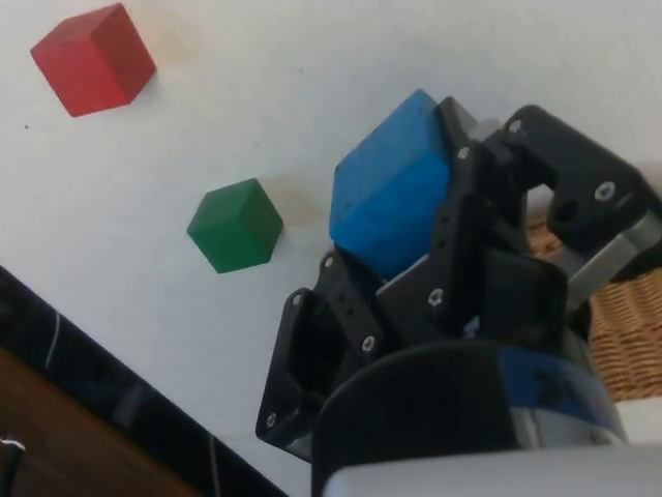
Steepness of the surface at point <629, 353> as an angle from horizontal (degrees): 49 deg
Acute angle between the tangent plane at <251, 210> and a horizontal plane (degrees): 88 deg
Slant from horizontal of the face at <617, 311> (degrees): 11 deg
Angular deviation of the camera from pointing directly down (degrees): 44 deg
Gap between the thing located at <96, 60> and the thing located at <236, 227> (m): 0.101 meters
